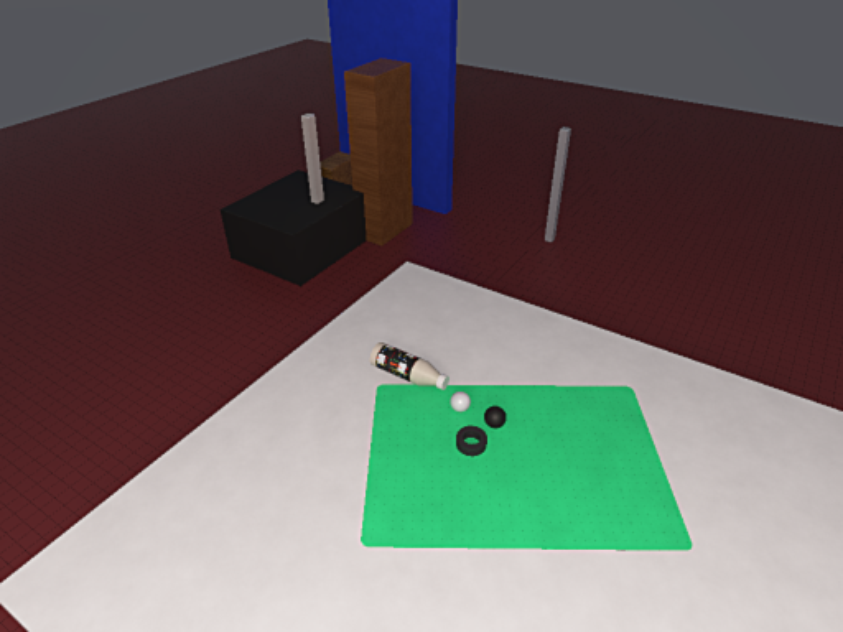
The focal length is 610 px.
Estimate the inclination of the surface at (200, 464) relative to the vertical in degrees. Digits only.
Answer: 90
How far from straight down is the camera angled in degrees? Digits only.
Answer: 53
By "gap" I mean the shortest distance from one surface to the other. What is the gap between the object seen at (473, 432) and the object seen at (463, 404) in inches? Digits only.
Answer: 1.7
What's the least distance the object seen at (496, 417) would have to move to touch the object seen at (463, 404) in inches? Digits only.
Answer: 1.4
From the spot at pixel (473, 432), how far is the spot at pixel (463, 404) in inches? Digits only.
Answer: 2.5
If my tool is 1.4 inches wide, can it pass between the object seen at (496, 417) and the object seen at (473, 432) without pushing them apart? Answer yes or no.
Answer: no
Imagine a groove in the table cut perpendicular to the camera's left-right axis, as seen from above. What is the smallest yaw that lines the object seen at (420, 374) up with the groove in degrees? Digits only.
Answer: 57
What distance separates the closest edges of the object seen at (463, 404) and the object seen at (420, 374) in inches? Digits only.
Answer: 1.1
